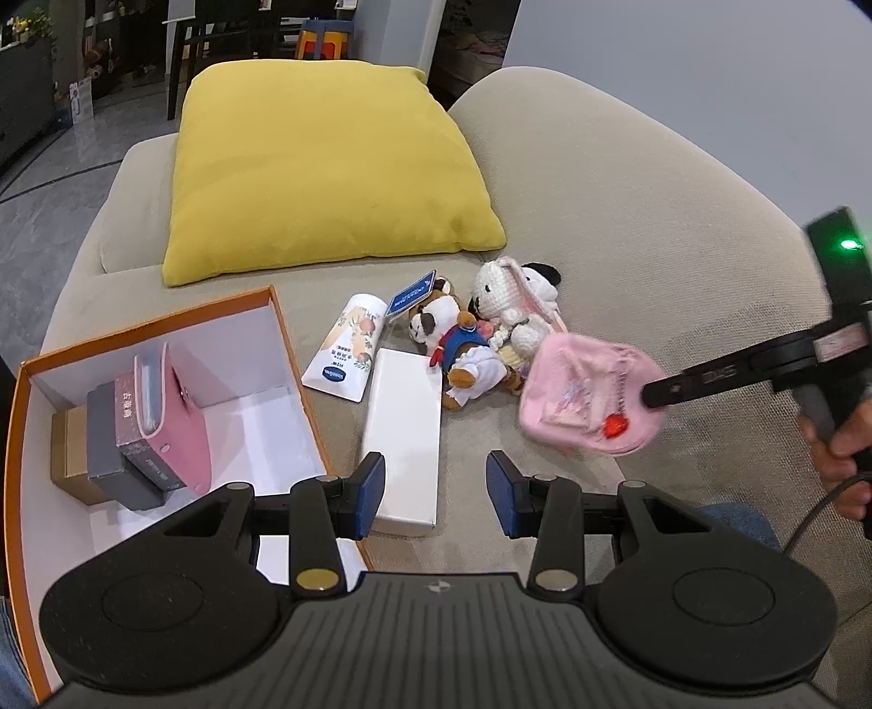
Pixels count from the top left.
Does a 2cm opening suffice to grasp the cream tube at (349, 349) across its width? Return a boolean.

False

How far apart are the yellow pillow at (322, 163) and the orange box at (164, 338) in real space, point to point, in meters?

0.303m.

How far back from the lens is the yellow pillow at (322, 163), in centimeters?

43.2cm.

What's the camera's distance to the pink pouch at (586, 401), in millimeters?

309mm.

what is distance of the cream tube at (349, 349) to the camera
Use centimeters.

36.8cm.

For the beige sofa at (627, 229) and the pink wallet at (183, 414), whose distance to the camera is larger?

The beige sofa.

